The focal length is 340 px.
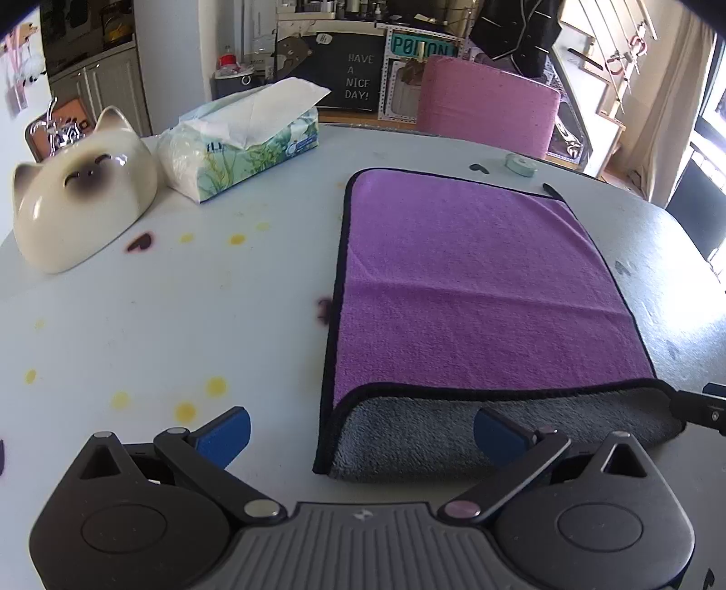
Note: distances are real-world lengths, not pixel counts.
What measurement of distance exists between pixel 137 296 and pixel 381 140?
36.3cm

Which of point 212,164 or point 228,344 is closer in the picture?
point 228,344

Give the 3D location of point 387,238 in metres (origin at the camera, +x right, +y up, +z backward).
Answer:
(0.022, 0.078, -0.278)

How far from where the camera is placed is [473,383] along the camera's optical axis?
0.674 ft

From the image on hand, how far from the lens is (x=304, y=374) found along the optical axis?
205 mm

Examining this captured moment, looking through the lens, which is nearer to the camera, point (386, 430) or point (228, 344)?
point (386, 430)

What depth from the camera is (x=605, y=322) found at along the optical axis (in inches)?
9.88

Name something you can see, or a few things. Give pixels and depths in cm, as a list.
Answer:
- grey underside (430, 435): 17.1 cm
- purple towel (476, 282): 25.8 cm
- small round mint tin (522, 164): 39.5 cm
- pale table (204, 318): 22.1 cm
- tissue pack (244, 141): 28.4 cm

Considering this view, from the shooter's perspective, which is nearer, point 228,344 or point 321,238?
point 228,344

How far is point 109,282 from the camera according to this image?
9.11 inches

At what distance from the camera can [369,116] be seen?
1.677 metres

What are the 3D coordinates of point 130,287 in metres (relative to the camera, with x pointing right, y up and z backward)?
(-0.191, 0.036, -0.231)

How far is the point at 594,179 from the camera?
0.460 meters

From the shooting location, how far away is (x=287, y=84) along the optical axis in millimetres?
311

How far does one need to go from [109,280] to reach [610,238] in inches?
22.24

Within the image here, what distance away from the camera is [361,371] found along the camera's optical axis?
0.669 ft

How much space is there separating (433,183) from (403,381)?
0.244 metres

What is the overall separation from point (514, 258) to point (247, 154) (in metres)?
0.272
